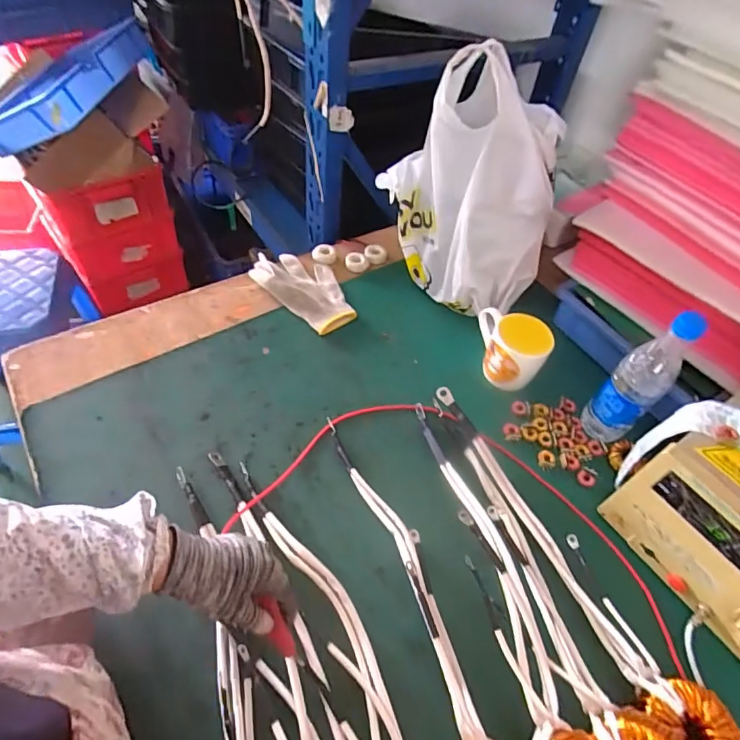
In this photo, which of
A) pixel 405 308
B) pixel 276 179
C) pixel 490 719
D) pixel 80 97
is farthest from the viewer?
pixel 276 179

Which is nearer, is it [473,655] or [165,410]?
[473,655]

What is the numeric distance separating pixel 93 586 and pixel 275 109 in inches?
38.71

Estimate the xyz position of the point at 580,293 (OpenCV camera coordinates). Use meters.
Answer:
(0.347, -0.127, 0.807)

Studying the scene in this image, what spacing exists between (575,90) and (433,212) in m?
0.60

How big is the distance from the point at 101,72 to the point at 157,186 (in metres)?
0.27

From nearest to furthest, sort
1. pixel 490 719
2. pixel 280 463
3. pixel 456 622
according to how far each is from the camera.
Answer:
pixel 490 719 < pixel 456 622 < pixel 280 463

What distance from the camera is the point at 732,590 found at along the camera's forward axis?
52.5 centimetres

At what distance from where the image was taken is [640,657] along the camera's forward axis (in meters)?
0.51

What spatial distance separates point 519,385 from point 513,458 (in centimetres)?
12.3

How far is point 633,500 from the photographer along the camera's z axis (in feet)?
1.91

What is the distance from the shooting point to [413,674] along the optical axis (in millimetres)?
526

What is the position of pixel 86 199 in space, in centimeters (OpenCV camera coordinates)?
(-72.4, -43.6, 124.5)

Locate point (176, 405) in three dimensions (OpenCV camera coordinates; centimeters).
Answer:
(-27.1, 5.0, 68.5)

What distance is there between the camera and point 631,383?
640mm

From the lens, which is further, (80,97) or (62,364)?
(80,97)

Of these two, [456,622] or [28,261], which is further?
[28,261]

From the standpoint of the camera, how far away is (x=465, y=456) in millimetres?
663

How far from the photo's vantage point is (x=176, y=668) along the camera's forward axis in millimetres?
505

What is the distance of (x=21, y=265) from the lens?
3.789 ft

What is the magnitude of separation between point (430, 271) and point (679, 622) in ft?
1.89

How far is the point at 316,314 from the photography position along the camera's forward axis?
808 mm

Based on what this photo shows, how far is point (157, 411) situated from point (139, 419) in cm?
2.6
